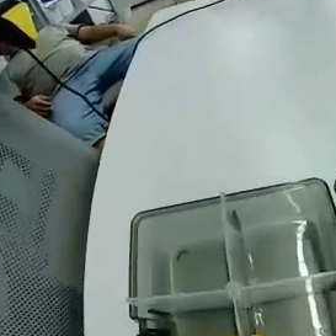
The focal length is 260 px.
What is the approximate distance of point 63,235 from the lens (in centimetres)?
24.8

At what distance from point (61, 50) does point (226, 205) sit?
1.241m

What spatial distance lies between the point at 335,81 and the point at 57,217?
32.5 cm

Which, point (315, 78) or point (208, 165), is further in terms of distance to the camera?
point (315, 78)

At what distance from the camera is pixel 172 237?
0.540ft

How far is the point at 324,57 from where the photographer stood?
10.30 inches

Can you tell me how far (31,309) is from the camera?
0.634ft

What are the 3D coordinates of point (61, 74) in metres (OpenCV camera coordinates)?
(-0.494, -0.427, 1.040)

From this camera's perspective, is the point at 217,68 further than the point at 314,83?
Yes

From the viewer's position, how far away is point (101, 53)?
3.480 feet

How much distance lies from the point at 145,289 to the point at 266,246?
8.3 cm

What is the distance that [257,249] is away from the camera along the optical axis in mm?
157

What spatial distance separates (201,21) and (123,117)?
274 mm

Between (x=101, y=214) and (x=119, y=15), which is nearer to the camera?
(x=101, y=214)

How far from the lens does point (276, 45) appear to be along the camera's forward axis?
1.009ft

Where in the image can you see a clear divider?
(239, 292)

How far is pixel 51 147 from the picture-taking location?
27.3cm

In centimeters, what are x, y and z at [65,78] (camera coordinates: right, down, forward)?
(-46.1, -40.2, 103.0)
